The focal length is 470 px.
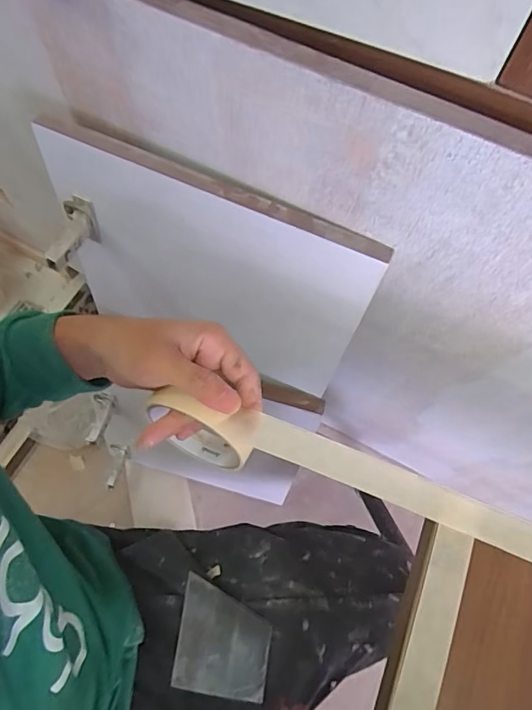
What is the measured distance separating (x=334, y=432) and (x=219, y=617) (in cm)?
45.3

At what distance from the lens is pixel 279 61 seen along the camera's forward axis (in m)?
0.283

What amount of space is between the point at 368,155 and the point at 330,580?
446mm

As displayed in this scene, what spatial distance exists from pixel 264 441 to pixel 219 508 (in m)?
0.592

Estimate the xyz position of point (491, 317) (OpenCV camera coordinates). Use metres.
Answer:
(0.193, -0.032, 0.400)

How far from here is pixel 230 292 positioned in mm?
478

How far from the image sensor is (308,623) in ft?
1.674

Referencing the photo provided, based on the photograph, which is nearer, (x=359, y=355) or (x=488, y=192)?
(x=488, y=192)

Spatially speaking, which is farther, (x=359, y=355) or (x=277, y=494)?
(x=277, y=494)

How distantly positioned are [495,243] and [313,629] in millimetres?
433

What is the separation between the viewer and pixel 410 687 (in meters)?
0.276

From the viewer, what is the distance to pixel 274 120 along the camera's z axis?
0.321 m

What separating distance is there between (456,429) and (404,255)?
0.323 meters

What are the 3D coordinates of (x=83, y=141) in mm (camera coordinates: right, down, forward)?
(-154, -180, 393)

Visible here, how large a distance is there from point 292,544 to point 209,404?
31.4cm

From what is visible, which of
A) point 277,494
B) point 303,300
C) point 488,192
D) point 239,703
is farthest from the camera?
point 277,494

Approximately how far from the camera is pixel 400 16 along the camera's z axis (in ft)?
0.872

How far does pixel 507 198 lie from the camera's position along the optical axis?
294mm

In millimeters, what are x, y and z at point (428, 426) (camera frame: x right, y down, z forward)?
(224, 98, 644)

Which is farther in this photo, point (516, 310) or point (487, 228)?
point (516, 310)

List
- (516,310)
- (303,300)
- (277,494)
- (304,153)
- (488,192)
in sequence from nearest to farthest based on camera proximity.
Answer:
(488,192) → (304,153) → (516,310) → (303,300) → (277,494)

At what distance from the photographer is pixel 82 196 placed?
1.464 feet

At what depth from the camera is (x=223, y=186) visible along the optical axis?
395mm
